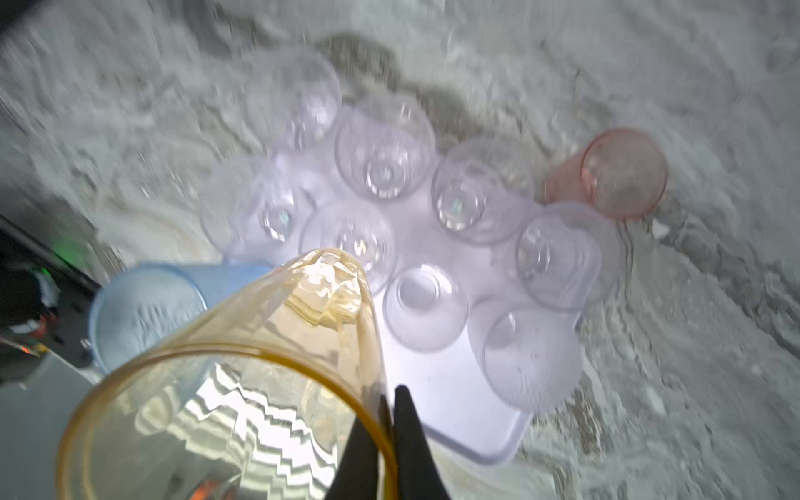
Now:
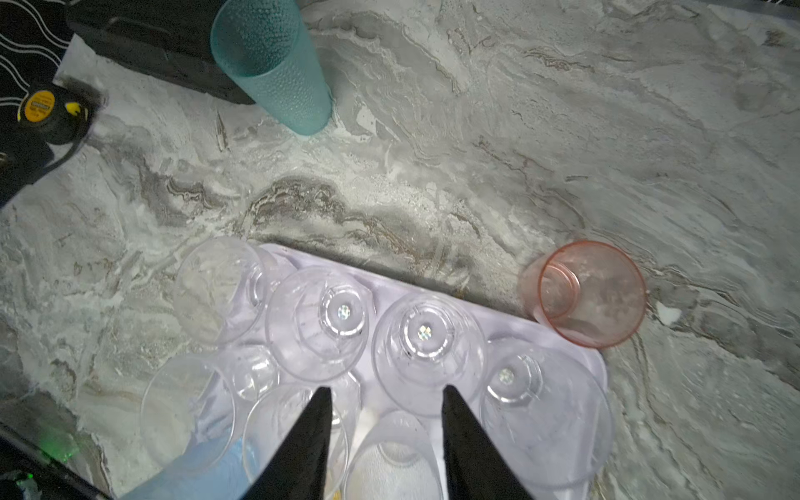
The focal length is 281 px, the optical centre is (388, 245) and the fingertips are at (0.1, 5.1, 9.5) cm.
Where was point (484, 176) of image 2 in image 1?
[538, 77]
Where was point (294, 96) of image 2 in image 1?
out of view
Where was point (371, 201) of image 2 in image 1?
[427, 77]
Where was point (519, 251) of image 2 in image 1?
[553, 154]
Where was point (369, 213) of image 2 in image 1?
[423, 88]
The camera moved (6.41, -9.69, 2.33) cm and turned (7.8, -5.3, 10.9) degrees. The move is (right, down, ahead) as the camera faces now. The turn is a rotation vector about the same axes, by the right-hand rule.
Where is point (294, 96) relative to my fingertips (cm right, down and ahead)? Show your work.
Same point in image 1: out of view, so can't triangulate
Estimated depth ≈ 26.8 cm
Right of the camera ≈ -9.0 cm
Down from the camera ≈ -13.3 cm
From the fingertips = (right, down, depth) - fingertips = (-9.0, -13.3, 26.8) - (0.1, 5.1, 9.5) = (-9.1, -18.4, 17.3) cm
Would closing now pinch that exact spot? no
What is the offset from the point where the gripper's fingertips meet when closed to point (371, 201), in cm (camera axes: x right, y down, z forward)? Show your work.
Same point in image 1: (427, 77)
Lens distortion: small, but non-square pixels can throw off triangulation
Estimated depth ≈ 31.7 cm
Right of the camera ≈ -2.0 cm
Down from the camera ≈ -4.6 cm
From the fingertips = (right, down, depth) - fingertips = (-2.0, -4.6, 31.7) - (0.1, 5.1, 9.5) = (-2.1, -9.7, 22.2) cm
Would closing now pinch that exact spot? no
